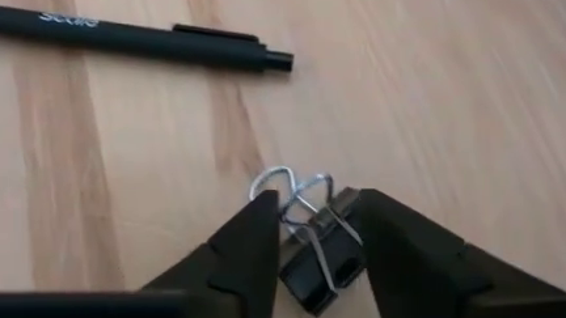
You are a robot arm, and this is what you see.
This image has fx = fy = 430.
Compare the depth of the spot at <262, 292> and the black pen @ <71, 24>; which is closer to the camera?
the spot at <262, 292>
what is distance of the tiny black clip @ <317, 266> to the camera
0.122 m
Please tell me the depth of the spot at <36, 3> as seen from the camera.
0.144 m
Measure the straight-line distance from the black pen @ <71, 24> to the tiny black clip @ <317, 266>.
0.109 m
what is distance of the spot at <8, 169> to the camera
0.128 m
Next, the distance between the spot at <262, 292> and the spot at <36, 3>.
0.132 m
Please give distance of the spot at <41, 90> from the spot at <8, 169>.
0.027 m
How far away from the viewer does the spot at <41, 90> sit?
0.135 m
